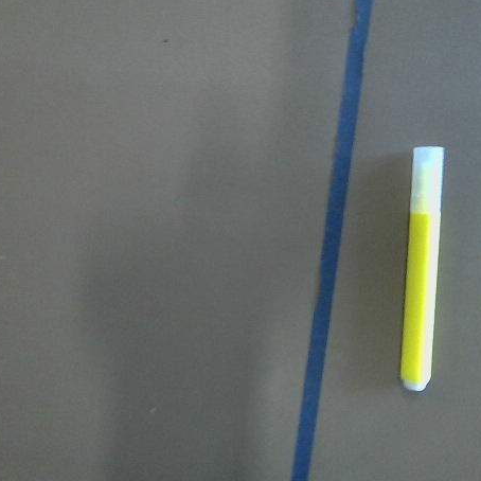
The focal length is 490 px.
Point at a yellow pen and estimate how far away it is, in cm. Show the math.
Position in the image: (427, 163)
Opposite edges: (415, 390), (429, 146)
Size in pixels = sqrt((429 - 415)^2 + (390 - 146)^2) = 244 px
Real size ≈ 13.5 cm
Distance = focal length * real size / size in pixels = 490 * 13.5 / 244 = 27.1 cm
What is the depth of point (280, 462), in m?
0.292
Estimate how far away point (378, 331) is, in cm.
28.2
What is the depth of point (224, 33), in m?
0.280
